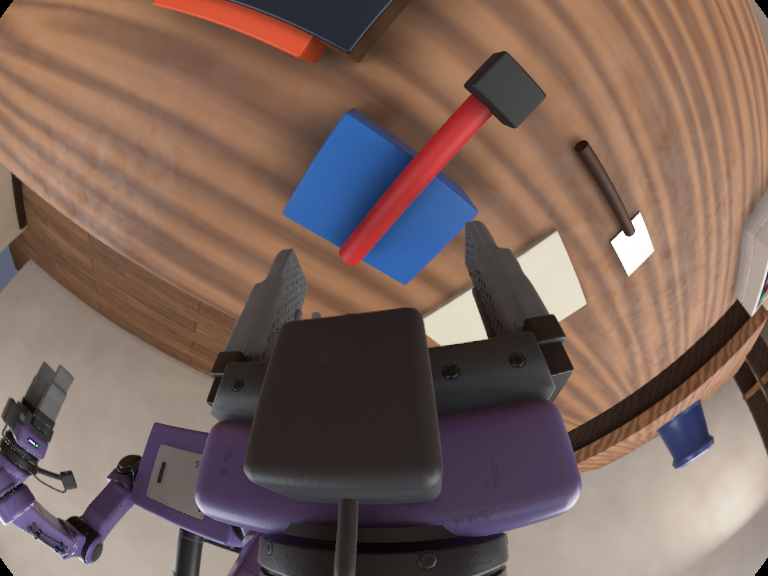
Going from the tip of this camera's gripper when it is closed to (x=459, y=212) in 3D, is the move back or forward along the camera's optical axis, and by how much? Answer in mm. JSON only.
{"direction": "forward", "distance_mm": 42}

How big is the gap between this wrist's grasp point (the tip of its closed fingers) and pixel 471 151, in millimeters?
136

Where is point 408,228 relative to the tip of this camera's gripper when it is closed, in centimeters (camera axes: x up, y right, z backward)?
(2.6, 2.0, -5.1)

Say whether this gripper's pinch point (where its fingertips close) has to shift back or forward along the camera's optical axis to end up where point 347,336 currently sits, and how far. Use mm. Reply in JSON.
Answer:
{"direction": "back", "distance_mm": 104}

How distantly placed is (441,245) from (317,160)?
0.372ft

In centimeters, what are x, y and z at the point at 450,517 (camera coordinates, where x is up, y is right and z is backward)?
(-4.4, 1.3, -4.0)

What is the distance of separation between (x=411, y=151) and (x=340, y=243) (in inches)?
3.51

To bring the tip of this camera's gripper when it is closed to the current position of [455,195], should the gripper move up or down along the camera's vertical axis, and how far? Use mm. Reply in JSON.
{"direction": "up", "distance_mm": 48}

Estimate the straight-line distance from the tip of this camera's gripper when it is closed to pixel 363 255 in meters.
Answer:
0.05

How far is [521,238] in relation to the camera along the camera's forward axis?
0.884 feet

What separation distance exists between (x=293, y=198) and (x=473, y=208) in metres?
0.13

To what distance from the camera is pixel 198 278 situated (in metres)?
0.30

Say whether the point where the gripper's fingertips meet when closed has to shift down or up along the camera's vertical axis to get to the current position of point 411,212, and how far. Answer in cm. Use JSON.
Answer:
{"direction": "up", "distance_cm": 3.6}

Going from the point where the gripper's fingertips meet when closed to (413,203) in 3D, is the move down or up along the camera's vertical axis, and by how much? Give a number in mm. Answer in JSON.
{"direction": "up", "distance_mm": 42}

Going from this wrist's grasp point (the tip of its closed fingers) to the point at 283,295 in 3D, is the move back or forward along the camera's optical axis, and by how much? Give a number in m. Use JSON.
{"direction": "back", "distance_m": 0.024}

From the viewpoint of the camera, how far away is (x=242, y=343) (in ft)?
0.33

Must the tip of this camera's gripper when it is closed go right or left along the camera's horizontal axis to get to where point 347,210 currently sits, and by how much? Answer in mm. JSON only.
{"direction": "left", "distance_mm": 25}

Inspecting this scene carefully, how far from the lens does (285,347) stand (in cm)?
5.3

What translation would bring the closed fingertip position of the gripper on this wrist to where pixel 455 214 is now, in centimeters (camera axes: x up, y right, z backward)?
(3.6, 5.5, -4.3)

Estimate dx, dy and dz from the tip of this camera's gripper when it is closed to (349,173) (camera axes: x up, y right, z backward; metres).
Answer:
(0.059, -0.022, -0.023)
